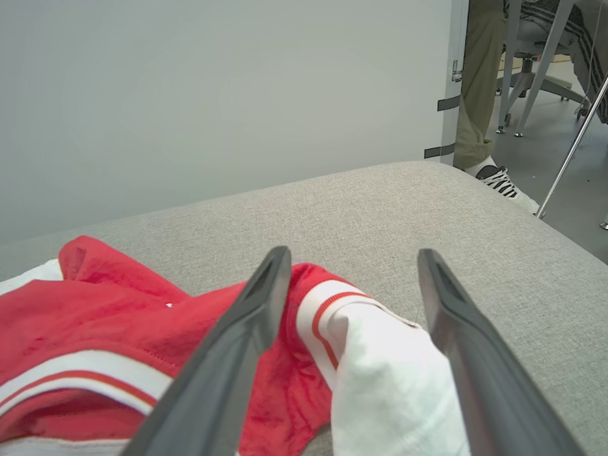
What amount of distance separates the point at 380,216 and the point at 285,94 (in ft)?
1.092

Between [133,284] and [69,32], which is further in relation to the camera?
[69,32]

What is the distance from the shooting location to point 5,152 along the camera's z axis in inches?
22.82

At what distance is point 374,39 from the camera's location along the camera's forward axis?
51.0cm

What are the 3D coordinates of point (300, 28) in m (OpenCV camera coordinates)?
(-0.005, -0.312, 0.498)

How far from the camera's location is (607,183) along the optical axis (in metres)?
0.960

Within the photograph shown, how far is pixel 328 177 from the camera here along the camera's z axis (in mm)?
448

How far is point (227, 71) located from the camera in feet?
1.732

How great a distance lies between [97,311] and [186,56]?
0.449m

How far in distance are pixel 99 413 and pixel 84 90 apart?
53.7 cm

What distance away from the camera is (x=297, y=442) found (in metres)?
0.161

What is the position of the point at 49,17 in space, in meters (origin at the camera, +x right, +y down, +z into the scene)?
(-0.360, -0.299, 0.474)

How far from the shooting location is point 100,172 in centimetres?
61.0

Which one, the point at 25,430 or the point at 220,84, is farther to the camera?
the point at 220,84

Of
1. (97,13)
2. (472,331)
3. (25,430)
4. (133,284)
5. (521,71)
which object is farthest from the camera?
(521,71)

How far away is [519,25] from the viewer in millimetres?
1241

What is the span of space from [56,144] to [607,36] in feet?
5.494

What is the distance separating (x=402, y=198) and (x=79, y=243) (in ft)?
0.989

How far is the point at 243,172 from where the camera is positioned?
0.628 metres

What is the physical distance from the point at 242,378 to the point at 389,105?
589mm

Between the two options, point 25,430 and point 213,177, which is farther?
point 213,177

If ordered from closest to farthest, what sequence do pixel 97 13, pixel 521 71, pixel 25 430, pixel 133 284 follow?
1. pixel 25 430
2. pixel 133 284
3. pixel 97 13
4. pixel 521 71

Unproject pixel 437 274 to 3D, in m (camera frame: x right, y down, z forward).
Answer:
(0.039, 0.014, 0.090)
